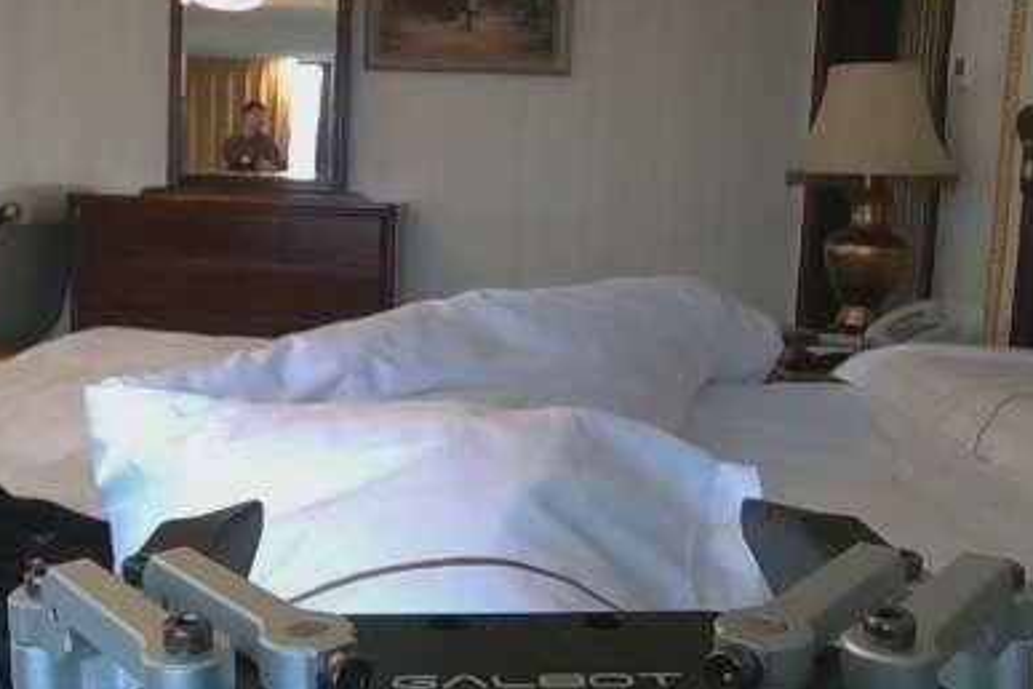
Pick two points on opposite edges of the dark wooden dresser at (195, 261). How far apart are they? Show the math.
True span ≈ 108.5 cm
Edges: (74, 257), (396, 268)
Apparent span = √((396 - 74)² + (268 - 257)²) = 322 px
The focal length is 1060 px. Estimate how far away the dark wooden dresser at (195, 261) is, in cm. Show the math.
Distance from the camera = focal length · true span / apparent span = 1060 · 108.5 / 322 = 357.2 cm
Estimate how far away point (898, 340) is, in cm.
238.8
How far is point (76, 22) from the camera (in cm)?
386.7
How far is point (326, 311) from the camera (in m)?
3.545
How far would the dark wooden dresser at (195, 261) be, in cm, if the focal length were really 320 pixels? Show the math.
Distance from the camera = focal length · true span / apparent span = 320 · 108.5 / 322 = 107.8 cm
